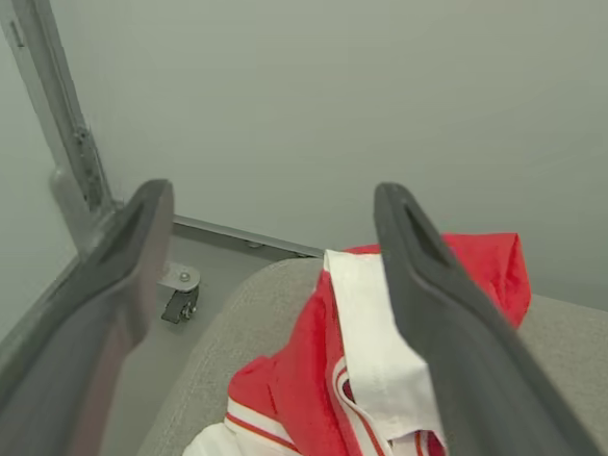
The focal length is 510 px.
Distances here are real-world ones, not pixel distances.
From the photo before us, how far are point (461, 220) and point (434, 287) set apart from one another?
657 millimetres

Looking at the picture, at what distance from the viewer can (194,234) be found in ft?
2.984

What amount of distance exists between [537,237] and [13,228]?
701mm

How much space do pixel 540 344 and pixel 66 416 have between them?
38.6 cm

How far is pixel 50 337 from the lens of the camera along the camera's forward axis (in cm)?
6.9

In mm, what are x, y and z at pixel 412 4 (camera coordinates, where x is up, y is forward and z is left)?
(241, 536, -117)

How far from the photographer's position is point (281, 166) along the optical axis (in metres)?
0.737

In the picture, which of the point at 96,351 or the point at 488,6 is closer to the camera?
the point at 96,351

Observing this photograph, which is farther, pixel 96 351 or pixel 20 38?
pixel 20 38

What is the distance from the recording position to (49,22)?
0.679 metres

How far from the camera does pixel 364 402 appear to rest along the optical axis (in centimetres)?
23.9

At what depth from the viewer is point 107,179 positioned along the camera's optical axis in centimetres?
88.1

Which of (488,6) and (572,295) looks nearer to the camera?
(488,6)

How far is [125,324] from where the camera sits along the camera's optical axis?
0.256 feet

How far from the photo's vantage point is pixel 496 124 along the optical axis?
0.602 metres

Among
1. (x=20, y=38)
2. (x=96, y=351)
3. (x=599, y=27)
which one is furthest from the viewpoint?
(x=20, y=38)

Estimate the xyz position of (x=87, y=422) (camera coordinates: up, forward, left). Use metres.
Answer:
(-0.026, 0.067, 0.029)

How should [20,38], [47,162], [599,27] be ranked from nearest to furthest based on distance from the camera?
[599,27] < [20,38] < [47,162]

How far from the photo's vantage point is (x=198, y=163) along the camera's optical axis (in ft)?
2.576

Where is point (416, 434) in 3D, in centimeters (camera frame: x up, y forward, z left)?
(-9.2, 24.4, -5.0)

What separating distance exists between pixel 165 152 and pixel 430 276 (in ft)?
2.490

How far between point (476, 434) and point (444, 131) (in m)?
0.598

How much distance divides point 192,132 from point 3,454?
0.726m
